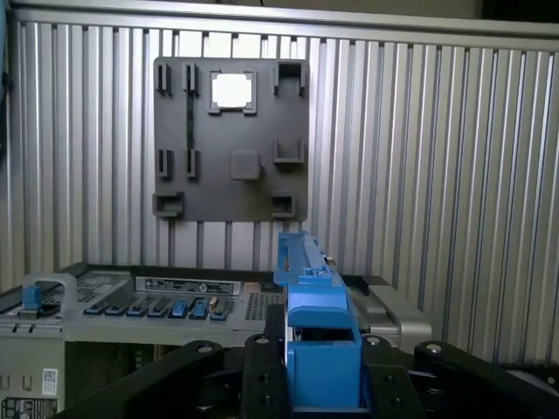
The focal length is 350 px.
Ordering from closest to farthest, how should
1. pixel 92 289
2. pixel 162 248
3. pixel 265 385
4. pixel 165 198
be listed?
pixel 265 385 → pixel 92 289 → pixel 165 198 → pixel 162 248

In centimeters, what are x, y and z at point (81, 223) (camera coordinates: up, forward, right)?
(-1.3, 46.8, -26.9)

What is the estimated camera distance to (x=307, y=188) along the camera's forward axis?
477mm

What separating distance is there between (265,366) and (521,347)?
562 mm

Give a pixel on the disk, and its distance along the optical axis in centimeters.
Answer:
[303, 266], 15.4 centimeters

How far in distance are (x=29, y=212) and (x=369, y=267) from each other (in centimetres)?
47.3

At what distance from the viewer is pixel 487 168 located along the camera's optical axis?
0.486 metres

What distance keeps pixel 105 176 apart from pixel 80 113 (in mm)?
90

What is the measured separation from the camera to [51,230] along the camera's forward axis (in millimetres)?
468

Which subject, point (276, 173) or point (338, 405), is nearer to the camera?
point (338, 405)

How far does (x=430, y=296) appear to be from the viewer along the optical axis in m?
0.492

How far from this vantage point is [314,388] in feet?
0.334

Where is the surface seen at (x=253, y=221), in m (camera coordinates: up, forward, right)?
(-0.009, 0.474, -0.035)

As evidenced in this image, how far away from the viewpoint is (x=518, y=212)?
19.30 inches

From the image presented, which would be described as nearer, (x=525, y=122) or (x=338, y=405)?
(x=338, y=405)

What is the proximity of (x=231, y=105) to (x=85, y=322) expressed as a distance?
11.85 inches

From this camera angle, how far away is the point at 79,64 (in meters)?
0.458

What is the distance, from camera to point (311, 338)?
0.112m
